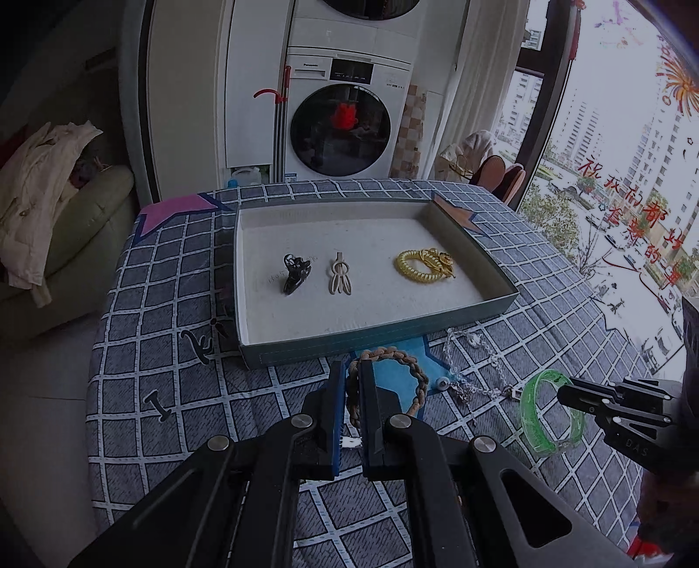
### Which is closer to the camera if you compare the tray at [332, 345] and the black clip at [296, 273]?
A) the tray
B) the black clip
A)

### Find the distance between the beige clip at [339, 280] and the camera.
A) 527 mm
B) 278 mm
B)

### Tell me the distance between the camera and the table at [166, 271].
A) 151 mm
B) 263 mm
B)

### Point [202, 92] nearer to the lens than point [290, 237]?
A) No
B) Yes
A)

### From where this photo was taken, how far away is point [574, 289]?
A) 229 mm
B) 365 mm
B)

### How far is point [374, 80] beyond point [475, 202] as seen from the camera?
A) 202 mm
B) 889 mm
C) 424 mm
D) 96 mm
C)

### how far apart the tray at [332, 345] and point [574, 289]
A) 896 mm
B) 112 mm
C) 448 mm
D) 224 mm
C)

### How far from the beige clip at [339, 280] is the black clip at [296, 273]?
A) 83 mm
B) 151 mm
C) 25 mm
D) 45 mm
D)

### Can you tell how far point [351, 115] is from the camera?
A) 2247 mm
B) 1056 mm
B)

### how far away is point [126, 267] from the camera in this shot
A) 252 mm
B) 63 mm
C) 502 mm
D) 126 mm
A)

